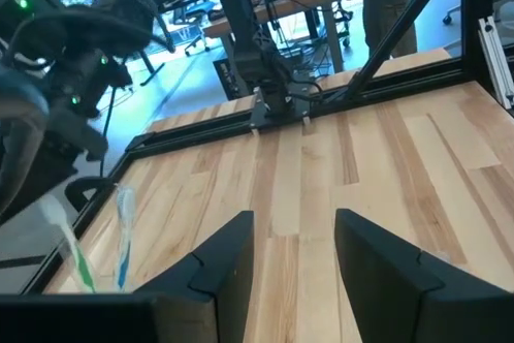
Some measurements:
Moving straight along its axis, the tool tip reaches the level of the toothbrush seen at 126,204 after 20.8 centimetres.
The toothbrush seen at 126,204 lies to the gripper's left.
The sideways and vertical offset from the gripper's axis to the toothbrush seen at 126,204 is 15.5 centimetres left and 10.3 centimetres down.
